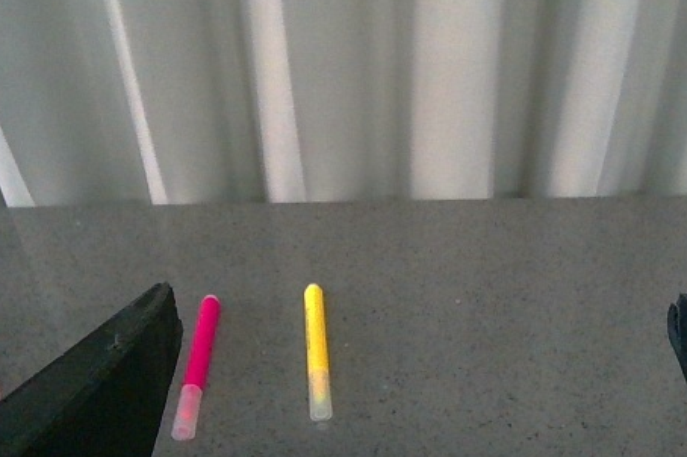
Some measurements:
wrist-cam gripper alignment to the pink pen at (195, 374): 0.135 m left / 0.283 m down.
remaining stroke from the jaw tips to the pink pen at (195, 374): 0.231 m.
